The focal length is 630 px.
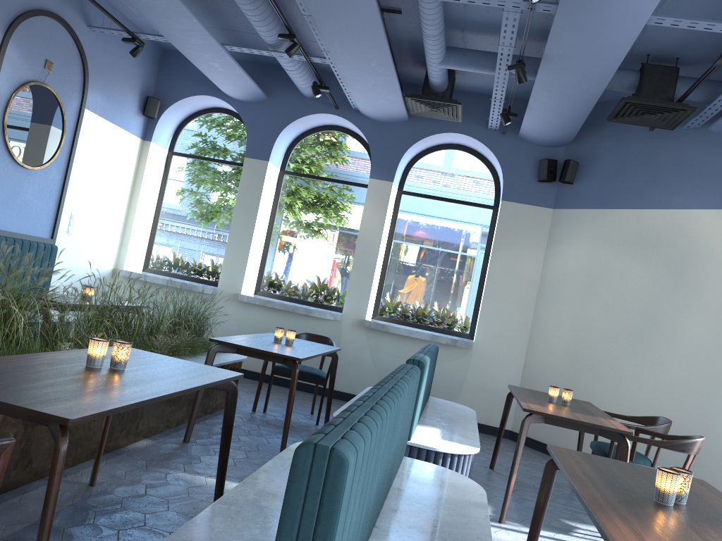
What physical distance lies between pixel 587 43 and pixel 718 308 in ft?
8.87

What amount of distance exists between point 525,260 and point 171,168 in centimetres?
485

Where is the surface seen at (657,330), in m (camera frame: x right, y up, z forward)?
(2.82, -0.57, 5.95)

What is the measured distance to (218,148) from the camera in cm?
845

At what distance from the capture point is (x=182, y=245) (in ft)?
27.7

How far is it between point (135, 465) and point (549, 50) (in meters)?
4.20

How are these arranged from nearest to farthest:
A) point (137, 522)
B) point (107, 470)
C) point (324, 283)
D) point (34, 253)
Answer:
point (137, 522), point (107, 470), point (34, 253), point (324, 283)

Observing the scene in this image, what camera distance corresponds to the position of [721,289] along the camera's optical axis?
5547mm

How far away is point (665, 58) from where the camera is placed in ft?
18.5

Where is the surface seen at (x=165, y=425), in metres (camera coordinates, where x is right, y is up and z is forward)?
(-1.44, -1.15, 4.61)

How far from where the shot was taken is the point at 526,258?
7.20 metres

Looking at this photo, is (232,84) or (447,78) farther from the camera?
(232,84)

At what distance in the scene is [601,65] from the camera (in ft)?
16.0

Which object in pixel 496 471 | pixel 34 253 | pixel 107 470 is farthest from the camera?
pixel 34 253

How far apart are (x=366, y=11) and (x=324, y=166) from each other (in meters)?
3.48

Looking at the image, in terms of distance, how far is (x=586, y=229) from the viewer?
6.78m

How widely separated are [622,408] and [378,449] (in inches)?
196

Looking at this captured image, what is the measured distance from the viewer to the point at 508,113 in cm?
646

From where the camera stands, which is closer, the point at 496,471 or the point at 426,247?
the point at 496,471

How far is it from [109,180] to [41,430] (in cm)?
498

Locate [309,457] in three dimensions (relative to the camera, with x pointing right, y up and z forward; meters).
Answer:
(-0.11, -0.39, 1.30)

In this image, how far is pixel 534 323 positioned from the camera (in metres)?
7.11

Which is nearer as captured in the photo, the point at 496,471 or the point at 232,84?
the point at 496,471
